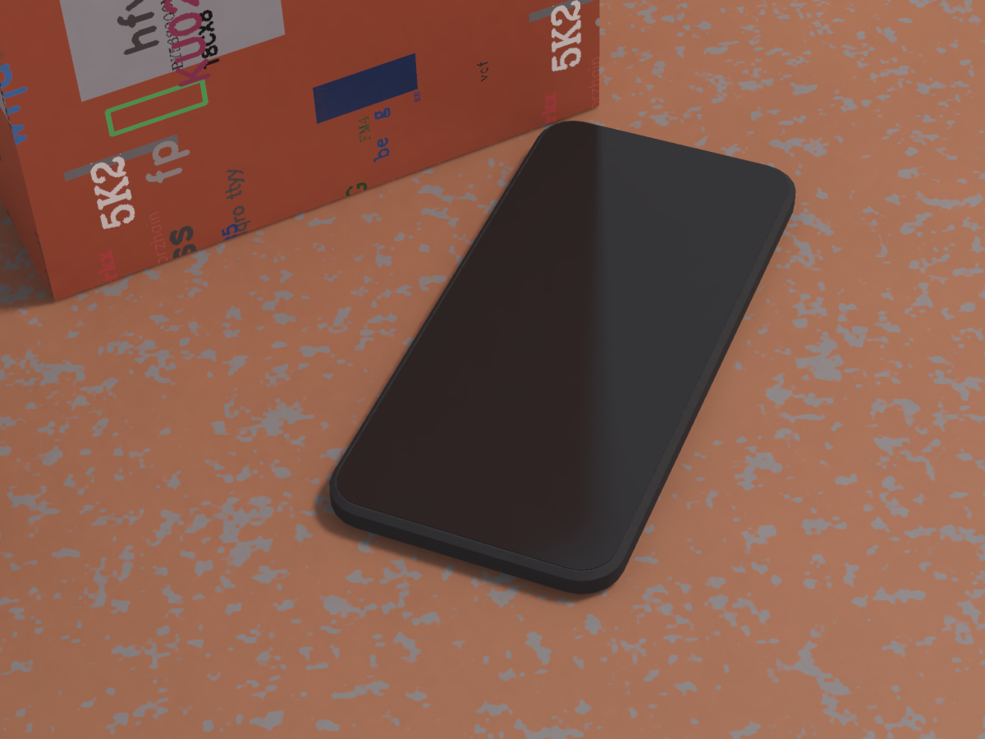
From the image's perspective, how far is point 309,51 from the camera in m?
0.578

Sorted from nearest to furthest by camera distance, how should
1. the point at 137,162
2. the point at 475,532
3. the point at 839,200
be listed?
the point at 475,532 → the point at 137,162 → the point at 839,200

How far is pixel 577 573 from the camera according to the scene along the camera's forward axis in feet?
1.678

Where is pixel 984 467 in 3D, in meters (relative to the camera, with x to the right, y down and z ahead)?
(0.123, 0.025, 0.540)

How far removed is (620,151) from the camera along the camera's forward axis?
61.7 centimetres

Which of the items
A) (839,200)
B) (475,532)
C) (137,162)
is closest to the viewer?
(475,532)

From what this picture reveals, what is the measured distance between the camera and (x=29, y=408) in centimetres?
56.5

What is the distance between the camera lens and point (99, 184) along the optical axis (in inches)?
22.57

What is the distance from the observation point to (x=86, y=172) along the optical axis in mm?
569

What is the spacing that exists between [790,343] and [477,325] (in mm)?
83

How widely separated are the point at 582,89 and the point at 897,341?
0.127 meters

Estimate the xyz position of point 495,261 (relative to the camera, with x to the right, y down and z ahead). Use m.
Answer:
(0.001, -0.029, 0.587)

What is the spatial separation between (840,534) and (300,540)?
0.132 metres

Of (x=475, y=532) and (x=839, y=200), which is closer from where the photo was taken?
(x=475, y=532)

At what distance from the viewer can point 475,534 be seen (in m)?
0.520

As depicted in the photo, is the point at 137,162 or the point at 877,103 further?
the point at 877,103

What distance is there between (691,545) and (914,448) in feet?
0.215

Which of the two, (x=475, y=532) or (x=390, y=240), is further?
(x=390, y=240)

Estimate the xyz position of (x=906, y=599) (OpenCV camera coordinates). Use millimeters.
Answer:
(98, 54, 513)

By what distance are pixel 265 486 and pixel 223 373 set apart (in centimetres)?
4.2

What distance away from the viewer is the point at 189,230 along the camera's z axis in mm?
598

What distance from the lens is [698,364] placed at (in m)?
0.557

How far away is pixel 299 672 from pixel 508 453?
0.255 feet
